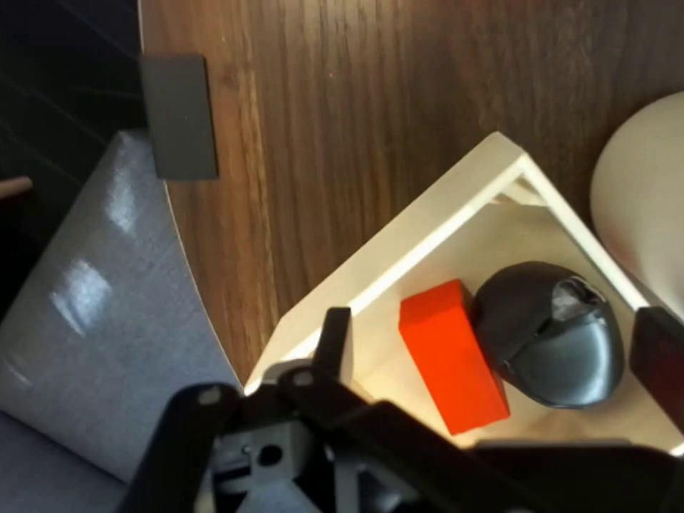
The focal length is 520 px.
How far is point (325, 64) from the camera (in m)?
0.209
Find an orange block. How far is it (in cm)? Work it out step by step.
Pixel: (454, 356)
Opposite edges: (418, 371), (481, 348)
Apparent span = √((481 − 418)² + (371 − 348)²) = 67 px
True span ≈ 2.7 cm
Distance from the camera = focal length × true span / apparent span = 520 × 2.7 / 67 = 21.0 cm
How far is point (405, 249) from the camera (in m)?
0.174
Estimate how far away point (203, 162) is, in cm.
22.4
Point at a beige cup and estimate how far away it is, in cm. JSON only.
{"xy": [679, 184], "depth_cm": 14.8}
